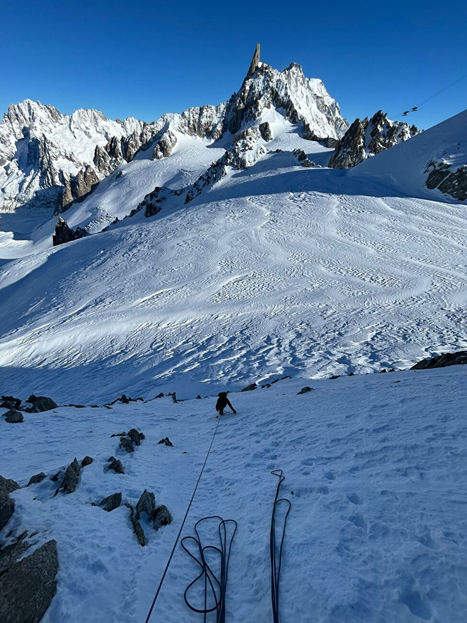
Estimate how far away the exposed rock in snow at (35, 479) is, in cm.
447.3
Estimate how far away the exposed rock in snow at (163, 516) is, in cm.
395.3
